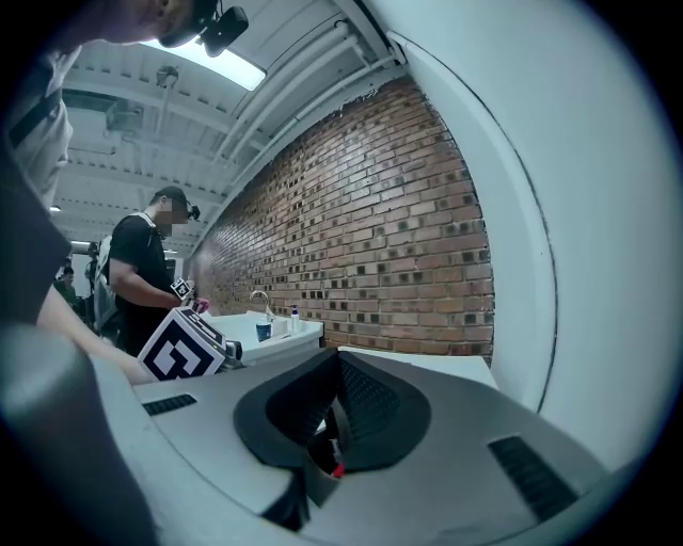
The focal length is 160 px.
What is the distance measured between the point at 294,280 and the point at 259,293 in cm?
52.7

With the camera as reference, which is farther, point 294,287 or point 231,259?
point 231,259

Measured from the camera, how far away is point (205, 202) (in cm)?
251.6

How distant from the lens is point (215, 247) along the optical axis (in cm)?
255.7

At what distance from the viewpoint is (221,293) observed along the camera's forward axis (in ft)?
6.95

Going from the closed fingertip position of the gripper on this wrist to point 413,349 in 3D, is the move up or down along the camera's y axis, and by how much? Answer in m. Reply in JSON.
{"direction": "down", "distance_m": 0.297}

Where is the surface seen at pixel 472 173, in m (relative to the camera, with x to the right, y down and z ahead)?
(0.555, -0.420, 0.513)

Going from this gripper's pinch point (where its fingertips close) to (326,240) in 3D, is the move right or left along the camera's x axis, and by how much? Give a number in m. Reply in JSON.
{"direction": "left", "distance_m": 0.092}

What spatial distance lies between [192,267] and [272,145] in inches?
202.56

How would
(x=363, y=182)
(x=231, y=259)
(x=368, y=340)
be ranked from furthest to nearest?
(x=231, y=259) → (x=363, y=182) → (x=368, y=340)

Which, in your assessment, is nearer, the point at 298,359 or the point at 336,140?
the point at 298,359

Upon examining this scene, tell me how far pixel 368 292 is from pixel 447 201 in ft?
1.87

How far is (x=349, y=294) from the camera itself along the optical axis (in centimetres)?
85.7

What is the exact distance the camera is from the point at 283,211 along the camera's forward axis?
1282 mm

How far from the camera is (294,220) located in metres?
1.18

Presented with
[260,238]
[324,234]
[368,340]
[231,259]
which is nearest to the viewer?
[368,340]

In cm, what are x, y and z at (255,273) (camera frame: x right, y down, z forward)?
(-85.3, 2.0, 147.9)

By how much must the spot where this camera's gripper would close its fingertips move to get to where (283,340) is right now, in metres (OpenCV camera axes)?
(-0.259, 0.261, 0.567)

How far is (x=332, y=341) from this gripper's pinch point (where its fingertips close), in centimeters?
86.8

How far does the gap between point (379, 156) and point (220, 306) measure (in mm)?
2766

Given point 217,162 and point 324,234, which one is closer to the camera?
point 324,234

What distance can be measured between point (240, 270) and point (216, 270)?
1.20 metres

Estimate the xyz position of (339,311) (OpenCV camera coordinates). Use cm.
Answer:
(-1.3, 22.6, 88.3)

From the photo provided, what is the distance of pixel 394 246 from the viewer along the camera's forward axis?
2.421 feet

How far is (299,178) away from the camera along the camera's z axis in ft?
3.95

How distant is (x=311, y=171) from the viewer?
1125mm

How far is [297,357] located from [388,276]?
0.70 meters
